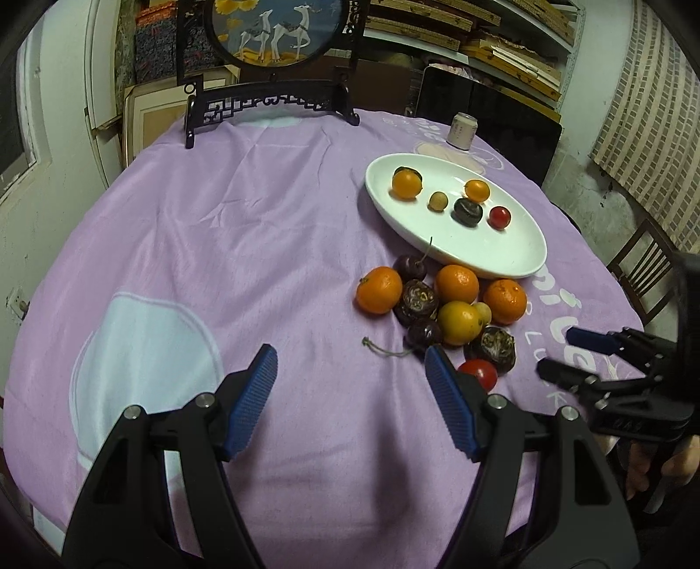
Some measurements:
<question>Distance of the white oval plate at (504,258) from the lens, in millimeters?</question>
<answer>The camera is 288 millimeters from the white oval plate at (504,258).</answer>
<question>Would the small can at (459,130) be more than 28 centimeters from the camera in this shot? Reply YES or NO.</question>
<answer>YES</answer>
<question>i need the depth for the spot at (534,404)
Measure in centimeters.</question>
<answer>Somewhere near 17.1 centimeters.</answer>
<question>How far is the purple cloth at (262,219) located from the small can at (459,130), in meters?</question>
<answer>I'd say 0.547 meters.</answer>
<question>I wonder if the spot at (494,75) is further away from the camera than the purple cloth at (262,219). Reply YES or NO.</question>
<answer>YES</answer>
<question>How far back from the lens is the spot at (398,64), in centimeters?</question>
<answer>100.1 centimeters from the camera.</answer>
